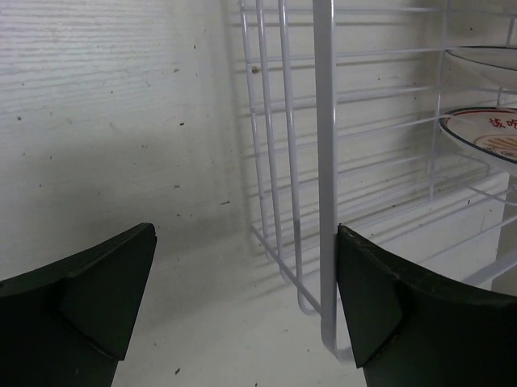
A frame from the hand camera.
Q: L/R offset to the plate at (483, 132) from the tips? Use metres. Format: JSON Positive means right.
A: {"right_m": 0.207}
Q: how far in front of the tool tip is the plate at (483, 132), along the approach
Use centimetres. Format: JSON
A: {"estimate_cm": 13.8}
